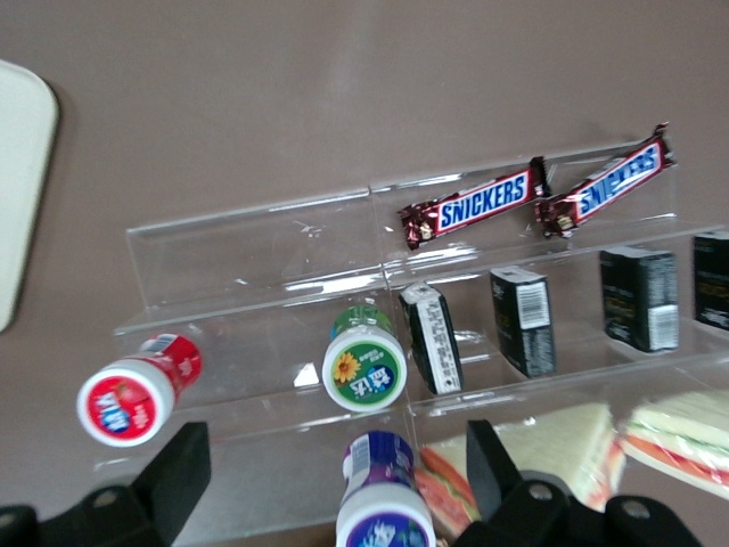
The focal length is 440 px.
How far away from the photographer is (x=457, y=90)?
42.2cm

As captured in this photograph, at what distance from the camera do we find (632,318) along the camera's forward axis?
1.081 feet

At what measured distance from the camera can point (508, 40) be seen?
416 mm

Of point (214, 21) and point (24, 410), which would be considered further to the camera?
point (24, 410)

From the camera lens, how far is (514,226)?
1.442 ft

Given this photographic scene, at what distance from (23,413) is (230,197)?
31.4 centimetres

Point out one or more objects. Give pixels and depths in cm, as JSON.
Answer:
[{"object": "green label", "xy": [365, 367], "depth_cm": 28.5}, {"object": "purple gum", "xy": [382, 507], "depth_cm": 23.4}]

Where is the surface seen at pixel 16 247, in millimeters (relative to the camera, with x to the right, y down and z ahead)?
(-343, -26, 422)

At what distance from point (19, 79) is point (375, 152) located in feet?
1.098

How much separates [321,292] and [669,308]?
295mm

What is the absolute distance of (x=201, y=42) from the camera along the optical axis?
406 millimetres

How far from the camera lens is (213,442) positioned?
0.442 m

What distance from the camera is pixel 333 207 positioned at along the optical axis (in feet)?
1.421

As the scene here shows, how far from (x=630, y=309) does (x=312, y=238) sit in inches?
11.12

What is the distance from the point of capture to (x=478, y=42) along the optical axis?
0.416 m

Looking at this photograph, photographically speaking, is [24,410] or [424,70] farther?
[24,410]

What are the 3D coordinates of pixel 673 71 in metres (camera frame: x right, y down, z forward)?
(0.298, -0.199, 0.426)

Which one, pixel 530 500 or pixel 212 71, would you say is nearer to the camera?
pixel 530 500
